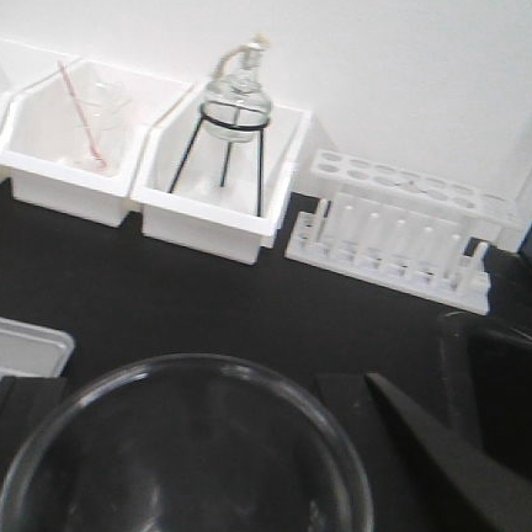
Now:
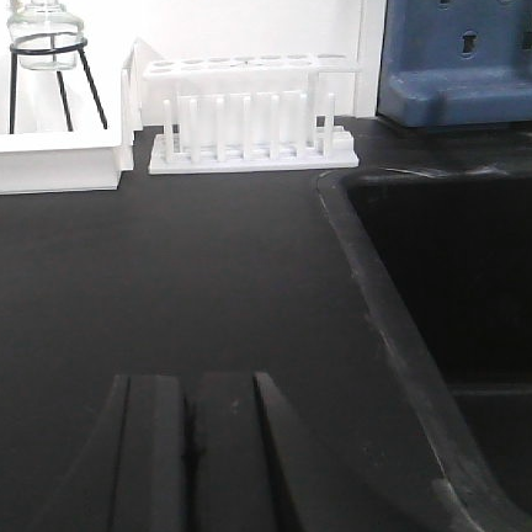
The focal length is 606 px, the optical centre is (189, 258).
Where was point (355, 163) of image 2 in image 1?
[484, 311]
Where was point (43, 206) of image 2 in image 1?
[185, 264]
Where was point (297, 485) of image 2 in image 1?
on the gripper
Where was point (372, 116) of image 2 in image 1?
[514, 252]
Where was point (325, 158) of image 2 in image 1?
[457, 296]
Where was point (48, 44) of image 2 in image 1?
[233, 116]
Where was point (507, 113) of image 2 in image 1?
out of view
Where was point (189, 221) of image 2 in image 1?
[311, 328]
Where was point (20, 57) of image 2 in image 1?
[205, 122]
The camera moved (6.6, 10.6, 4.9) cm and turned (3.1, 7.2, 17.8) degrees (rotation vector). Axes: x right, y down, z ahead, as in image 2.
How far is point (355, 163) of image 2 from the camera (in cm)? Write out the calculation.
Same point in image 1: (484, 311)
Lens distortion: small
With the camera's turn undone = (484, 311) rotated by (-3.1, -7.2, -17.8) degrees = (403, 263)
Disparity in y = 263 - 163 = 100 px
Pixels from centre = 263 - 258 = 5 px
Depth = (focal length × move down - pixels from centre × move ahead) / disparity = (606 × 10.6 - 5 × 4.9) / 100 = (6423.6 - 24.5) / 100 = 6399.1 / 100 = 64.0 cm
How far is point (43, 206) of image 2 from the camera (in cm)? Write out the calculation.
Same point in image 1: (185, 264)
Lens distortion: small
With the camera's turn undone = (185, 264) rotated by (-3.1, -7.2, -17.8) degrees = (117, 309)
Disparity in y = 309 - 206 = 103 px
Pixels from centre = 309 - 258 = 51 px
Depth = (focal length × move down - pixels from centre × move ahead) / disparity = (606 × 10.6 - 51 × 4.9) / 103 = (6423.6 - 249.9) / 103 = 6173.7 / 103 = 59.9 cm
